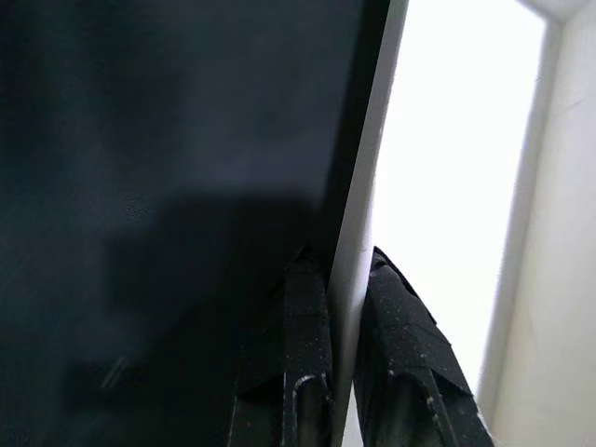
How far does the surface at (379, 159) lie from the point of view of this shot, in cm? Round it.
approx. 9 cm

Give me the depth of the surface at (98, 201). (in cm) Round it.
approx. 10 cm

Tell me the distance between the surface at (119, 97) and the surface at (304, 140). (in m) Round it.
approx. 0.05 m

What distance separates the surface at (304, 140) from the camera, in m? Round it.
approx. 0.12 m

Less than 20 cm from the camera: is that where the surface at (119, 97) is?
yes

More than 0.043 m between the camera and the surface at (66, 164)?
yes

